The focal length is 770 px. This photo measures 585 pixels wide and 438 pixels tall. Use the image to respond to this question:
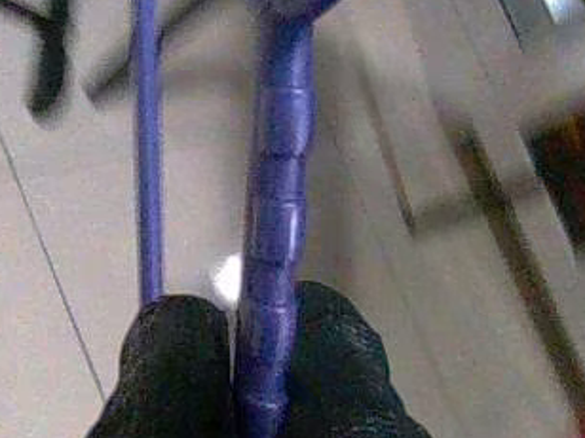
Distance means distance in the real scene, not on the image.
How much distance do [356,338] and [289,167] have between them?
0.072ft

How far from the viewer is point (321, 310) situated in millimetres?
85

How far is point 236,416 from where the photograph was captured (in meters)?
0.073

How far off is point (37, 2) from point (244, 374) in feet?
3.167

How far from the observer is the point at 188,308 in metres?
0.082

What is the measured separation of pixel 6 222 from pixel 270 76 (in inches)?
31.79

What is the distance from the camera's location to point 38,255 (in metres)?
0.828

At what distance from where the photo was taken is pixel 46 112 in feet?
2.927

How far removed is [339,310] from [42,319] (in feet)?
2.559

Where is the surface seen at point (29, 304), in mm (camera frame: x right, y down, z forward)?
(-286, 93, 803)

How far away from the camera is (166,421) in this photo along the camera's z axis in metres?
0.066

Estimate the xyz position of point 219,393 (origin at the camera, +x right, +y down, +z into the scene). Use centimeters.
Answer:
(-0.7, 1.7, 7.3)

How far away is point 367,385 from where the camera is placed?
7.4 centimetres

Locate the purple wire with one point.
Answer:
(270,234)

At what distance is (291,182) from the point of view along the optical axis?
0.070 m
